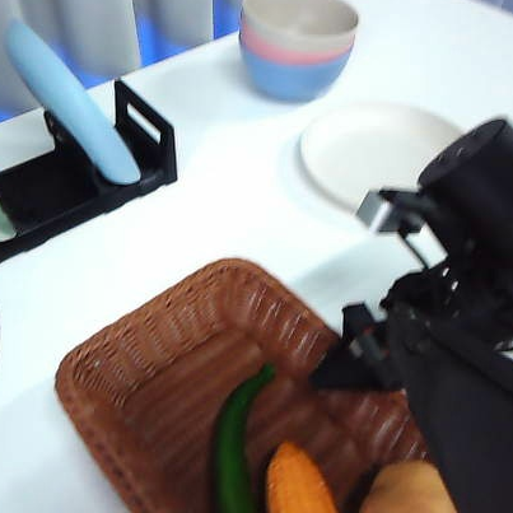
Query: quick one: does the potato have to move left or right to line up with the gripper?
Result: left
Query: Of the basket at pixel (148, 385) and the corn, which would the gripper's fingertips have to travel farther to reach?
Result: basket
Query: Which way must the potato move to reach the green cucumber, left or right?
Result: left
Query: In the image, is the potato up or down from the basket at pixel (148, 385)?
Result: down
Query: To move toward the green cucumber, should the gripper go up or down in the image?
Result: down
